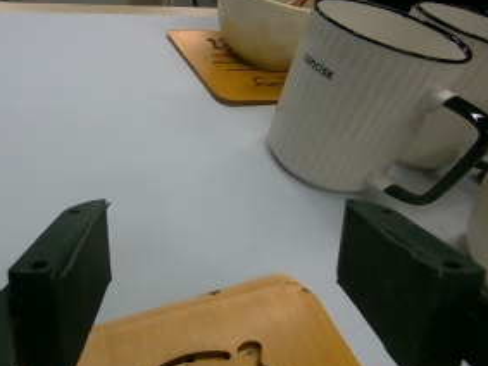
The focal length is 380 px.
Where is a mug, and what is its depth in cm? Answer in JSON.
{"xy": [376, 63], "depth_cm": 18.5}
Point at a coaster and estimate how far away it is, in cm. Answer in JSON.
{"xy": [242, 85], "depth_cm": 32.5}
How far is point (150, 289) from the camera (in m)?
0.173
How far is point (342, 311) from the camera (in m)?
0.184
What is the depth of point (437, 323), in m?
0.070
